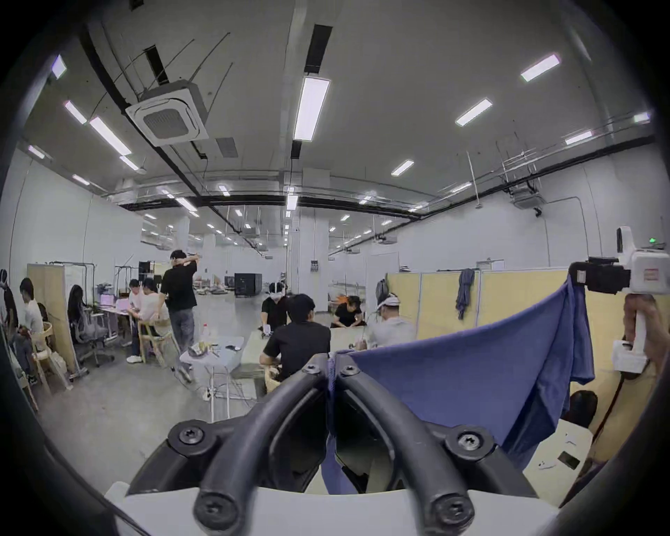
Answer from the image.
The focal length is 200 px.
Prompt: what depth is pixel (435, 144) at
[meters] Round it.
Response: 4.69 meters

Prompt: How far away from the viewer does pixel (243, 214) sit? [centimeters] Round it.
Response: 711 centimeters

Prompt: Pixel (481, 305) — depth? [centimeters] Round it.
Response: 158 centimeters

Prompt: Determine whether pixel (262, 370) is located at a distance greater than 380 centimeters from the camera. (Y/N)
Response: N

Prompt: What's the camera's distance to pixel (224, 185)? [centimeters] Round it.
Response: 550 centimeters

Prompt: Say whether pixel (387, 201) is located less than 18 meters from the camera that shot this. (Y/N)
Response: Y

